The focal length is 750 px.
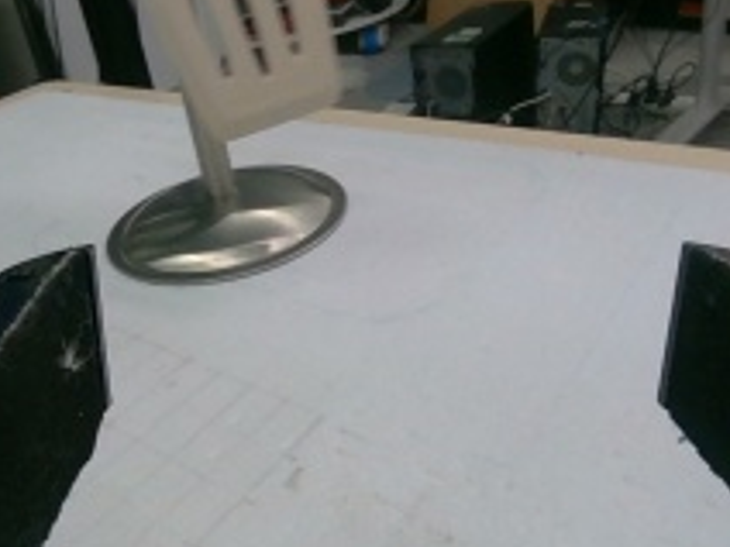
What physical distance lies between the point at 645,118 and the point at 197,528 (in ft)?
6.60

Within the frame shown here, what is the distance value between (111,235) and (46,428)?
0.39m

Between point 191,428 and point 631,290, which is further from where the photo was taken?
point 631,290

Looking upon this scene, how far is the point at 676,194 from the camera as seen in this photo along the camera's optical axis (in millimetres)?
412

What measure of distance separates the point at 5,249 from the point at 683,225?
39.5 cm

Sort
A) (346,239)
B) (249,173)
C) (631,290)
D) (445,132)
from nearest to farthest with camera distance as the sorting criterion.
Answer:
(631,290), (346,239), (249,173), (445,132)

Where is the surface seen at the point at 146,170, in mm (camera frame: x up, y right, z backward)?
(77, -163, -544)

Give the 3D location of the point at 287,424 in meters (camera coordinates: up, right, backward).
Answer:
(-0.059, -0.031, -0.294)

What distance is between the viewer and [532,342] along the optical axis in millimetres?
319

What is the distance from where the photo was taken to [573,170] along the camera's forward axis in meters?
0.45

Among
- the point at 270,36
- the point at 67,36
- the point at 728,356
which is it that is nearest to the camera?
the point at 728,356

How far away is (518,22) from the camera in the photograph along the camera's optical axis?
6.182ft

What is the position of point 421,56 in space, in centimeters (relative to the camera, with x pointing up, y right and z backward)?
(51.5, 13.1, -178.1)

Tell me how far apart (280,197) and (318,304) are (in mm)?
111

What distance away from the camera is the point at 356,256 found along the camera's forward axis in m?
0.40

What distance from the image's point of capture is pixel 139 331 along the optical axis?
360 millimetres

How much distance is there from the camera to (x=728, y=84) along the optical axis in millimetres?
2197

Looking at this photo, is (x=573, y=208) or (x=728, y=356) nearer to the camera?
(x=728, y=356)

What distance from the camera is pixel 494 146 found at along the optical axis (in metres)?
0.49

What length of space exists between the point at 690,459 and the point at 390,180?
26.2cm

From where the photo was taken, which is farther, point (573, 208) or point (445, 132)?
point (445, 132)

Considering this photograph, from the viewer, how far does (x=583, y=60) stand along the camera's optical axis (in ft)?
5.66

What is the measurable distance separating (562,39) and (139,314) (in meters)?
1.55
